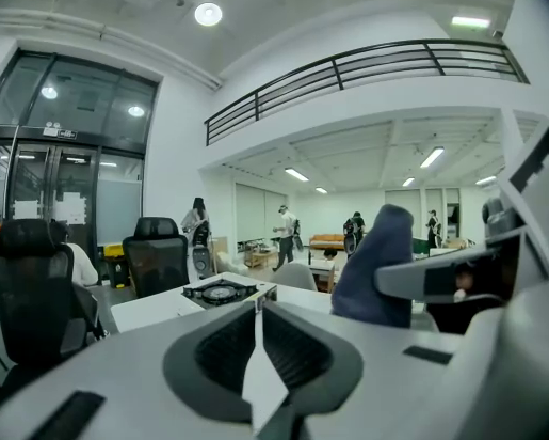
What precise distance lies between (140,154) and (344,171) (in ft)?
17.053

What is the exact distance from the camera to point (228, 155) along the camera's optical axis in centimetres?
289.6

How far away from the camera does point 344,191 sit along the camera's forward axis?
6.018m

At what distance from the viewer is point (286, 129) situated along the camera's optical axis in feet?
7.337

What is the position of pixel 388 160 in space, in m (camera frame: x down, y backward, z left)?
(-1.430, -3.397, -2.786)

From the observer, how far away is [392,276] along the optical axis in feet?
0.389

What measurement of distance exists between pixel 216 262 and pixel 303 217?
170.45 inches

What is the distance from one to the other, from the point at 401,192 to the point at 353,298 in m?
7.225

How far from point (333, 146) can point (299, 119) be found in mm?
1322

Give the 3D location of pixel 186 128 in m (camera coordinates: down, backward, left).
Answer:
(-2.128, -3.082, 1.994)

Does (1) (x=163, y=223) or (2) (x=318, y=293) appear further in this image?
(1) (x=163, y=223)

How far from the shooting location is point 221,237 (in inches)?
150.40

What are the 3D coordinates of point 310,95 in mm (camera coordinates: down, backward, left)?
(-1973, -2185, -612)

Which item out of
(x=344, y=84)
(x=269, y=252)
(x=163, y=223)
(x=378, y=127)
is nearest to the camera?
(x=163, y=223)

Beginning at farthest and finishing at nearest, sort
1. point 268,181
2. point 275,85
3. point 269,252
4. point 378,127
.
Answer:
point 268,181, point 269,252, point 275,85, point 378,127

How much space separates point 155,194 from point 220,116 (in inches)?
91.94

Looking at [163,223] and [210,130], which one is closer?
[163,223]

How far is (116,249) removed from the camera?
2.039m

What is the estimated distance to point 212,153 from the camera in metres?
3.170

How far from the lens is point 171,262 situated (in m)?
1.090

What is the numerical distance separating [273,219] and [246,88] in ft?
14.212

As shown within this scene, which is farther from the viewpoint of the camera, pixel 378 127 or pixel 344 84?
pixel 378 127

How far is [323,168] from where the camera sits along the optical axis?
4.389 meters
